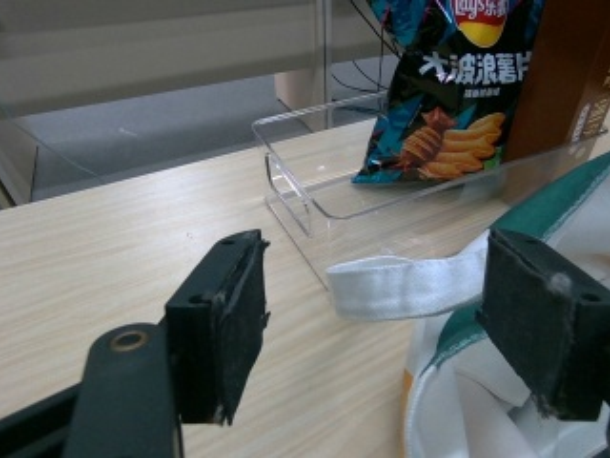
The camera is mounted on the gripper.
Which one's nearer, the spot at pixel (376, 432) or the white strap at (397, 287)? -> the white strap at (397, 287)
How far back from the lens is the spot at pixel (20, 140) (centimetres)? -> 167.8 centimetres
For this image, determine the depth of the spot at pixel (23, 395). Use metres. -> 0.257 metres
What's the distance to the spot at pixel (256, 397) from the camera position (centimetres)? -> 24.4 centimetres
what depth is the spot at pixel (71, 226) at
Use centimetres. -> 38.4 centimetres
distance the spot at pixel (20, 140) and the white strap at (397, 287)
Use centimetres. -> 191.4 centimetres
